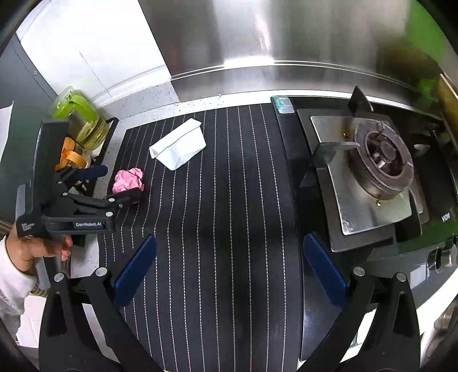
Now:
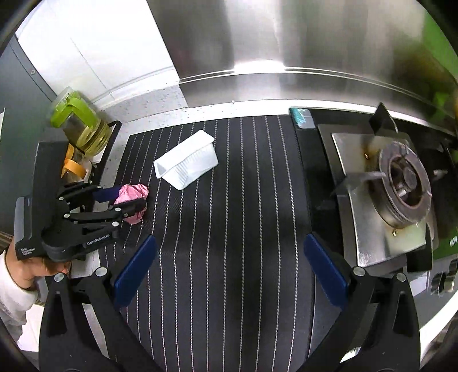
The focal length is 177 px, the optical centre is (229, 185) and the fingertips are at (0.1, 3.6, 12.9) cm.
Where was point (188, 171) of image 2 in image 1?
[179, 153]
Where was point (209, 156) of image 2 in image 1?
[198, 139]
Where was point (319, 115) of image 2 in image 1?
[299, 101]
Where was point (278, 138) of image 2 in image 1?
[261, 124]
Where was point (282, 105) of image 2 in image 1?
[265, 95]
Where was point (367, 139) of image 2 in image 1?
[347, 121]
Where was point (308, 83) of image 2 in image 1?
[291, 74]
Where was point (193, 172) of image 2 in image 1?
[184, 154]
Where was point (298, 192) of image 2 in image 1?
[281, 179]
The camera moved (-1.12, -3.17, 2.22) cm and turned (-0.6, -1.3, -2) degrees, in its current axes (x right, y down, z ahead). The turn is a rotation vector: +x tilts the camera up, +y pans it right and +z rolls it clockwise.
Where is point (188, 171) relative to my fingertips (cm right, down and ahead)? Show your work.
In image 1: (179, 153)
Lens distortion: too large to triangulate
Depth by eye ≈ 21.0 cm
Right of the camera = (x − centre x) × depth / focal length = (188 − 229) × 21.0 / 177 = -4.9 cm
Down from the camera = (y − centre y) × depth / focal length = (171 − 185) × 21.0 / 177 = -1.7 cm
Offset = (right, down, depth) − fingertips = (-4.9, -1.7, 21.0) − (0.1, 3.6, 12.9) = (-5.0, -5.3, 8.1) cm
Between the fingers? no
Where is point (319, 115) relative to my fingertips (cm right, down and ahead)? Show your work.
In image 1: (299, 101)
Lens distortion: too large to triangulate
Depth by eye ≈ 24.4 cm
Right of the camera ≈ 14.8 cm
Down from the camera ≈ -11.5 cm
Offset = (right, down, depth) − fingertips = (14.8, -11.5, 24.4) − (0.1, 3.6, 12.9) = (14.7, -15.1, 11.5) cm
Between the fingers? no
